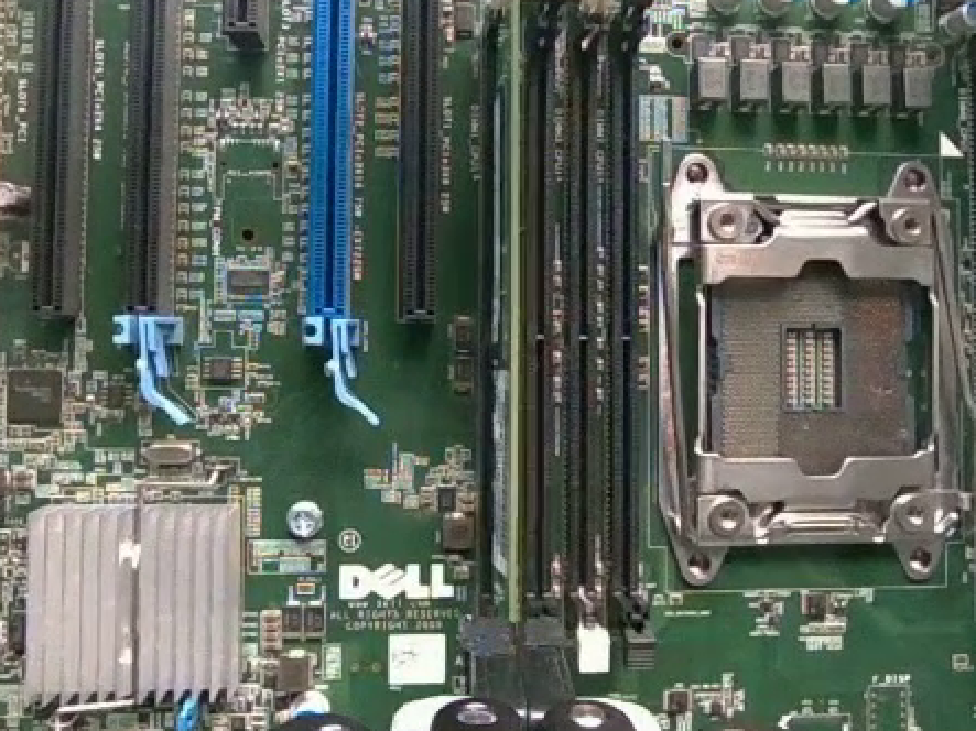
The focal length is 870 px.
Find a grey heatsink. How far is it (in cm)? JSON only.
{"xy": [133, 586], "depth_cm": 19.3}
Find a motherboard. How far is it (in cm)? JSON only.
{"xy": [446, 227], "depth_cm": 21.0}
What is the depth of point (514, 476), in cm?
17.2
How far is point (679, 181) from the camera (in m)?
0.21
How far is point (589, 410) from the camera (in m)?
0.21
